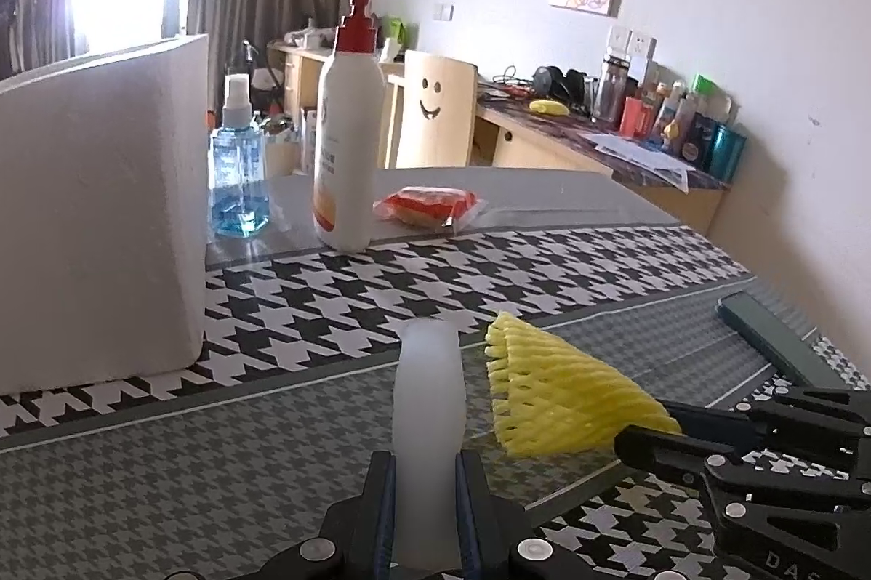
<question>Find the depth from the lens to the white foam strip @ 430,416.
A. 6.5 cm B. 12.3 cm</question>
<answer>B. 12.3 cm</answer>
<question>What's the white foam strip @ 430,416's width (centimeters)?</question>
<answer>1.9 cm</answer>
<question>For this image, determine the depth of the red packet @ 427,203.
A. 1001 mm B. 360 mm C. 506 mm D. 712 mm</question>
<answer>B. 360 mm</answer>
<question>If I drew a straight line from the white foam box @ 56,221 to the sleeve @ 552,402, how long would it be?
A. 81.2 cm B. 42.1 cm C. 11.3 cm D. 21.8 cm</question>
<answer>D. 21.8 cm</answer>
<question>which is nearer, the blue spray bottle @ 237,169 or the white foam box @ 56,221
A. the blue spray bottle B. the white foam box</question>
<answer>B. the white foam box</answer>
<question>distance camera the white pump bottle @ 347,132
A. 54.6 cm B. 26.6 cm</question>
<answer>B. 26.6 cm</answer>
